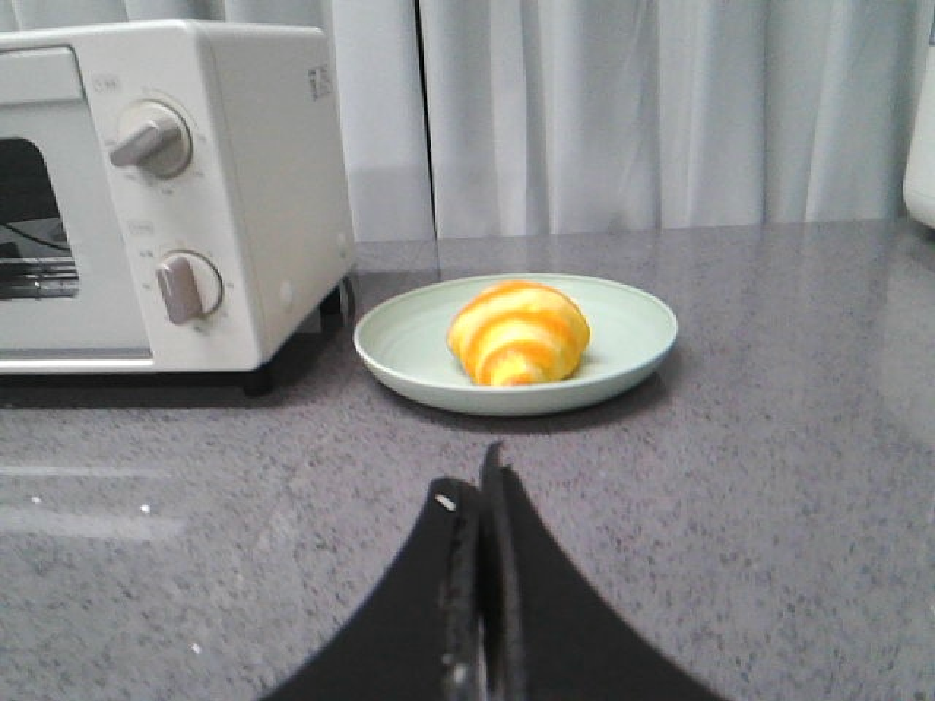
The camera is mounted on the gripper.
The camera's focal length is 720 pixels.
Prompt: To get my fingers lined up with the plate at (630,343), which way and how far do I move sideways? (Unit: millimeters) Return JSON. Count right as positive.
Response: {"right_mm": 99}

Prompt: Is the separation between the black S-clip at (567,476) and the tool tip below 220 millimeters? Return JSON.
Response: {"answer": null}

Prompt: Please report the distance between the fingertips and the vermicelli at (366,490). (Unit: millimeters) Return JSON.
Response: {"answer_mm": null}

